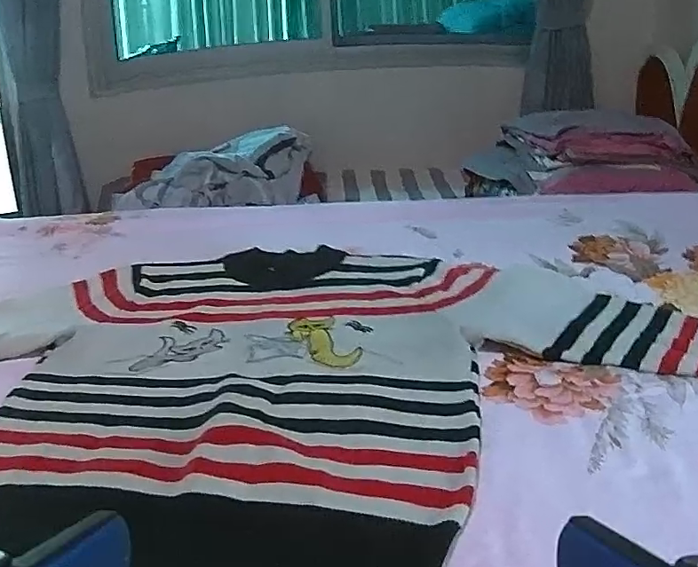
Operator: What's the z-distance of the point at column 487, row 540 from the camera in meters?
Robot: 0.40 m
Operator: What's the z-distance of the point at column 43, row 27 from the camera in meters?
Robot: 2.08 m
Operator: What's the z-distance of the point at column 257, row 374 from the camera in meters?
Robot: 0.60 m
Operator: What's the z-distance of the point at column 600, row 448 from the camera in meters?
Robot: 0.48 m
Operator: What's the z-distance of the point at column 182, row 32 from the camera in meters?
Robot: 2.39 m
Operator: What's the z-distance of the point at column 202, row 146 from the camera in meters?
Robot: 2.35 m
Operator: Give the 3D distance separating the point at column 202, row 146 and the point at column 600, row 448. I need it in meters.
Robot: 2.10 m
